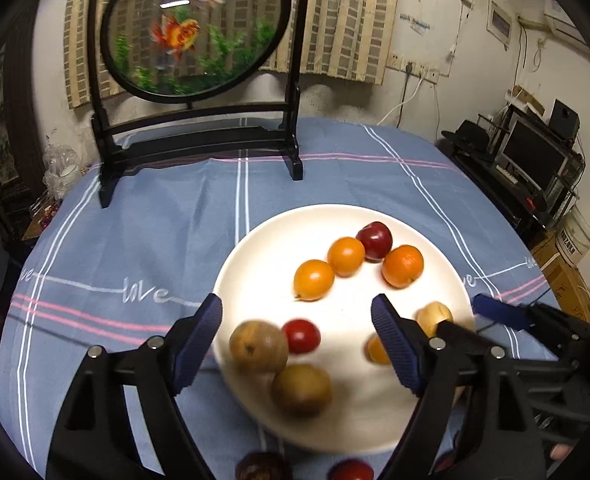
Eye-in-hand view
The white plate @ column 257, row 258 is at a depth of 22.7 centimeters.
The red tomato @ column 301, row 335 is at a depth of 16.7 centimeters.
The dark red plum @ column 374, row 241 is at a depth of 23.3 centimeters.
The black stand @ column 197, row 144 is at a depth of 34.9 centimeters.
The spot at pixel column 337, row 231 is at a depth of 26.6 centimeters.
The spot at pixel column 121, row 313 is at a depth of 18.1 centimeters.
